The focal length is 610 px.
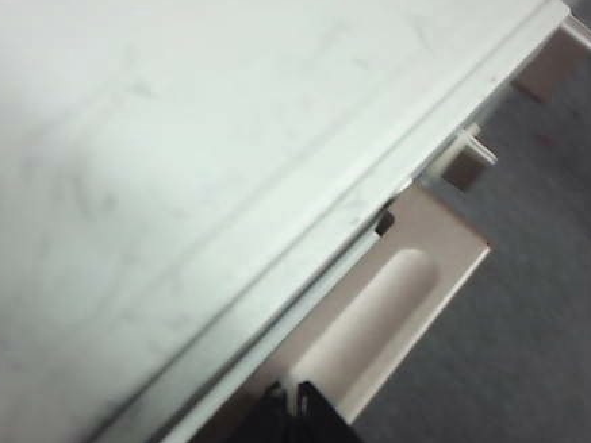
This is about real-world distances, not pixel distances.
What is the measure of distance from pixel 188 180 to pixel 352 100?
0.142 ft

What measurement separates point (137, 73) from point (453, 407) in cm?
25.8

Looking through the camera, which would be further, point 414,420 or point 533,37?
point 414,420

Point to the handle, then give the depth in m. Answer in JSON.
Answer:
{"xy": [403, 296], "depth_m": 0.136}

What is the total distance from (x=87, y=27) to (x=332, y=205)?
0.067 metres

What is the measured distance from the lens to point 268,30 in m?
0.149

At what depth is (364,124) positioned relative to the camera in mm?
141

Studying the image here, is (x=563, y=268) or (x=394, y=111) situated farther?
(x=563, y=268)

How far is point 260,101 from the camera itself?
13.9 cm

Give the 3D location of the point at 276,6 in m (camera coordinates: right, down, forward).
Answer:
(-0.005, -0.052, 0.152)

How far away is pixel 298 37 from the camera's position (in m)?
0.149

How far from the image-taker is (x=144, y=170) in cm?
12.6

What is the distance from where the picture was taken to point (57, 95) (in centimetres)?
13.0

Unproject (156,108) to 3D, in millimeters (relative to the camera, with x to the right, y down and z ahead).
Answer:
(-30, -24, 134)

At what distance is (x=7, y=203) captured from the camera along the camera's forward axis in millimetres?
118

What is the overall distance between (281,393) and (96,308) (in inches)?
1.49

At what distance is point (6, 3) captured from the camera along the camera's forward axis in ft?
0.453
